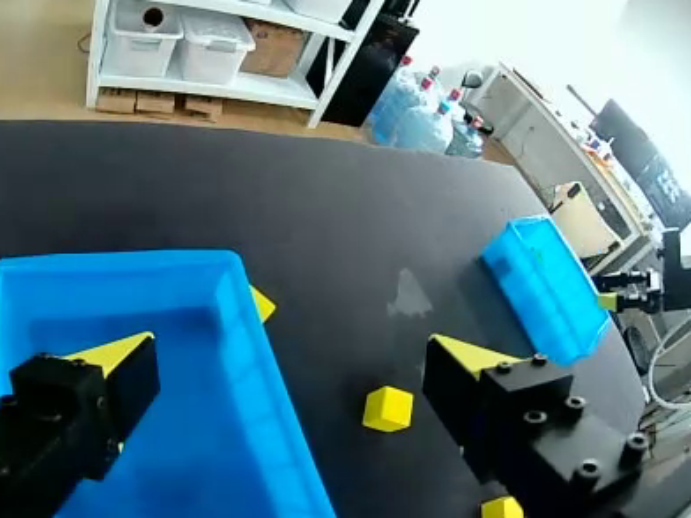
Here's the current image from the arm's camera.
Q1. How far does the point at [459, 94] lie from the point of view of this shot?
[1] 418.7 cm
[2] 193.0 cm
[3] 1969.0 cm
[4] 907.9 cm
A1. [2]

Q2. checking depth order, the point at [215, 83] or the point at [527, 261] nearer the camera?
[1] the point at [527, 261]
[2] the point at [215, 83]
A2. [1]

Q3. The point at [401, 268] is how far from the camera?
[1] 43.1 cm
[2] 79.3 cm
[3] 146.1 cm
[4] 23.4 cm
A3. [1]

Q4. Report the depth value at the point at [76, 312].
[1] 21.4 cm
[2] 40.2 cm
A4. [1]

